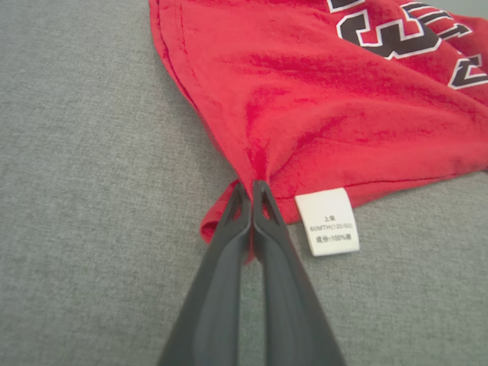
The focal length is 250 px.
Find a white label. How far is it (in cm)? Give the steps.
Location: (327, 221)
Edge pixels: (320, 191), (336, 254)
Apparent size = sqrt((336 - 320)**2 + (254 - 191)**2) = 65 px
Real size ~ 3.0 cm
Distance = focal length * real size / apparent size = 250 * 3.0 / 65 = 11.5 cm
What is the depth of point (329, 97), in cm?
17.1
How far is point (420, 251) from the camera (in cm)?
12.5
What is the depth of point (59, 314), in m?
0.09
